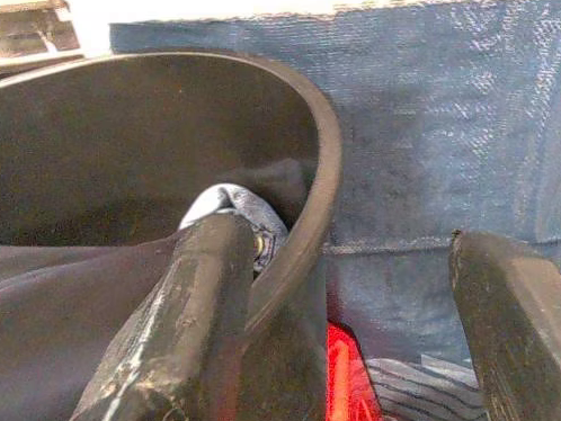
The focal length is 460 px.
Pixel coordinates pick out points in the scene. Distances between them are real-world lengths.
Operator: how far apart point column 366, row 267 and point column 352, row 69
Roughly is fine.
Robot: approx. 188 mm
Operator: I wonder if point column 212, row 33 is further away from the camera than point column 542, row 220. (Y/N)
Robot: N
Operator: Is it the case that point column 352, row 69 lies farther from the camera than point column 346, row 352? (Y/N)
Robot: N
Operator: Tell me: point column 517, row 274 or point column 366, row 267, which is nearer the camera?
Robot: point column 517, row 274
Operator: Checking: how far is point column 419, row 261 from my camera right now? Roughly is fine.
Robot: approx. 394 mm
